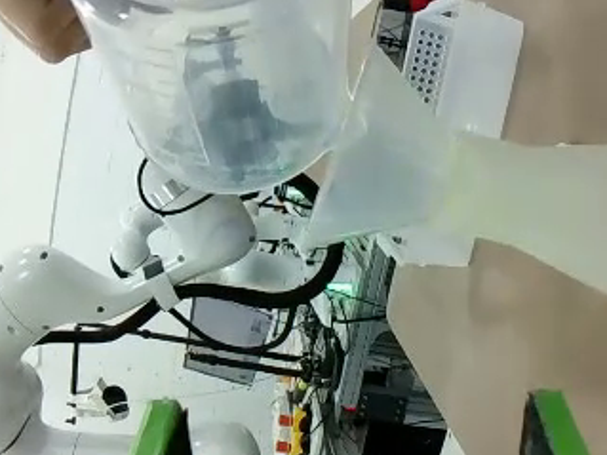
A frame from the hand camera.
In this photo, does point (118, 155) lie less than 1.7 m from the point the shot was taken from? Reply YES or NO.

NO

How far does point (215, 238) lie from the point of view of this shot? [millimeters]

roughly 827 mm

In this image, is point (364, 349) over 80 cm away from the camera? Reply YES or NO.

YES

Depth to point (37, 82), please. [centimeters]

roughly 403.8 cm

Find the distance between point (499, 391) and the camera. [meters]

roughly 0.579 m

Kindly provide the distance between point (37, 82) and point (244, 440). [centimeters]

roughly 371.2 cm

